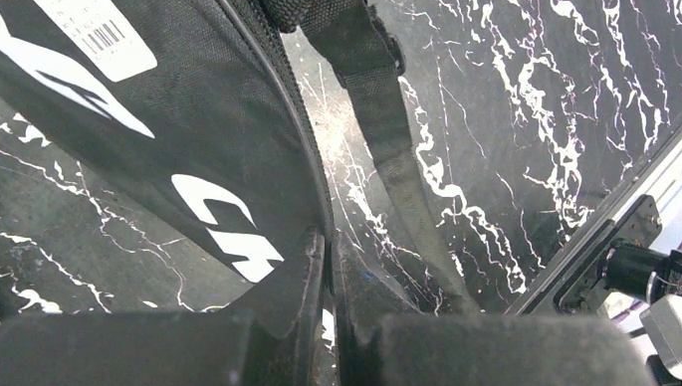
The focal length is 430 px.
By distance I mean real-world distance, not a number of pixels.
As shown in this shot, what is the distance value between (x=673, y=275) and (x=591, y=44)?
0.261 m

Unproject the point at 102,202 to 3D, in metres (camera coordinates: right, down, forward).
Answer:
(-0.159, 0.006, 0.282)

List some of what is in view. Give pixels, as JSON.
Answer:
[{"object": "strap", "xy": [386, 142]}]

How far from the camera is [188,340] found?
3.8 centimetres

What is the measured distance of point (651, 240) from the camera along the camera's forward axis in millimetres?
584

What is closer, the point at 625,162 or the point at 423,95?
the point at 423,95

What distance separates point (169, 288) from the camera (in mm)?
314

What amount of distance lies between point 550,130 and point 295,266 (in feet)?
1.427

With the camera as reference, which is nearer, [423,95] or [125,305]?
[125,305]

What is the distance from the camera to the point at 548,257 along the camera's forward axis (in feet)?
1.644

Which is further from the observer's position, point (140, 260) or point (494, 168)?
point (494, 168)

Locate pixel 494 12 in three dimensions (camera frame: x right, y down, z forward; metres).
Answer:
(0.141, -0.166, 0.394)

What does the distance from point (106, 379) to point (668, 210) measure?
28.89 inches

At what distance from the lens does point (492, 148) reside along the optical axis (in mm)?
428

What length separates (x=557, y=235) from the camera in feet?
1.643

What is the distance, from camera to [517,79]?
424 millimetres

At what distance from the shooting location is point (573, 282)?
52.4 centimetres

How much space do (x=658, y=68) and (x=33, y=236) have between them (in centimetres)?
65.8
